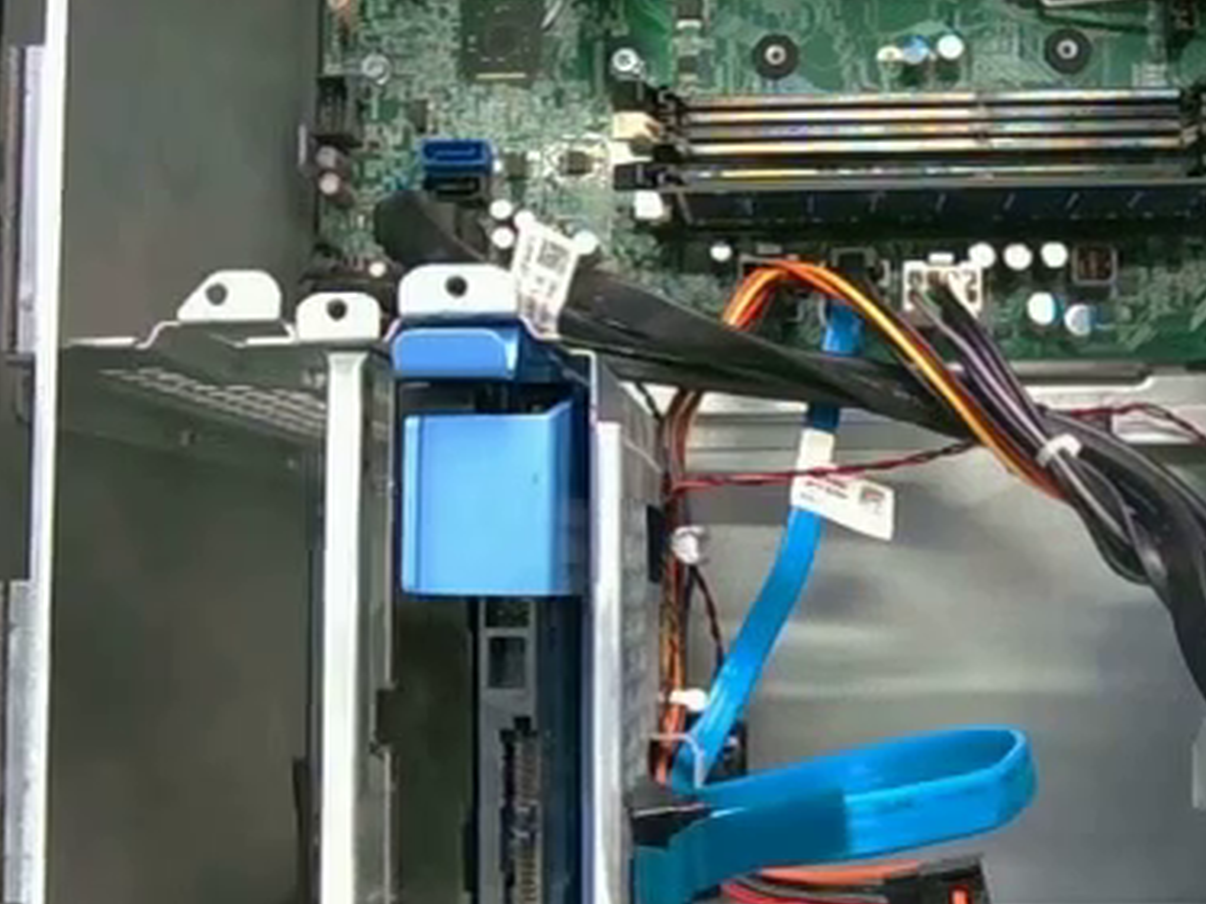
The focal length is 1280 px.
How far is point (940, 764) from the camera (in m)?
0.20
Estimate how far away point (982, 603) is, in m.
0.34
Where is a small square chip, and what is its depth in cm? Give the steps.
Location: (503, 24)
Edge pixels: (461, 36), (541, 36)
Size in the image = 541 - 461 = 80 px
Actual size ≈ 2.1 cm
Distance from the camera = focal length · actual size / size in the image = 1280 · 2.1 / 80 = 33.6 cm
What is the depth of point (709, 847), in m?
0.20
